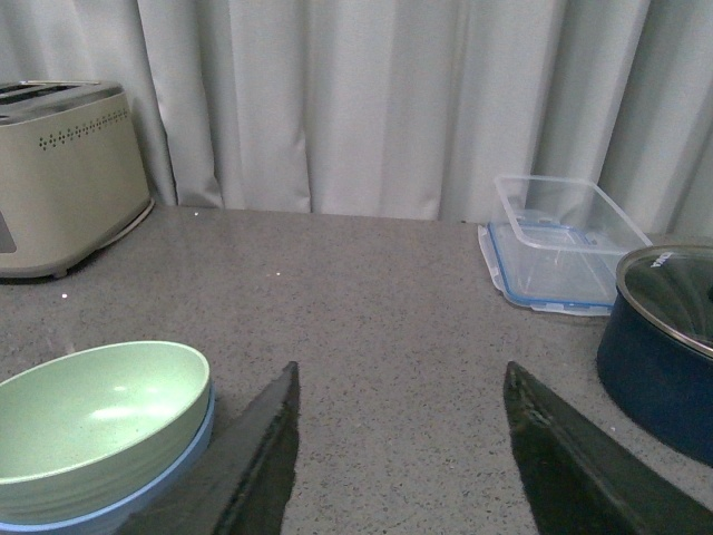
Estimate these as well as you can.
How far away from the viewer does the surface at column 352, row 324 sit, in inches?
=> From the lens, the surface at column 352, row 324 is about 17.2 inches away.
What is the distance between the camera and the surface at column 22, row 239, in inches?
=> The surface at column 22, row 239 lies at roughly 18.5 inches from the camera.
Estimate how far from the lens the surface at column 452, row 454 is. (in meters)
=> The surface at column 452, row 454 sits 0.308 meters from the camera.
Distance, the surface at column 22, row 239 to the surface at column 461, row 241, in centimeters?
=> Going straight from the surface at column 22, row 239 to the surface at column 461, row 241 covers 51.5 centimeters.
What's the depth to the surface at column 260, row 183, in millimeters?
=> Seen from the camera, the surface at column 260, row 183 lies at a depth of 660 millimeters.
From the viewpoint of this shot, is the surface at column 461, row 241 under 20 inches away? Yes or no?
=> no
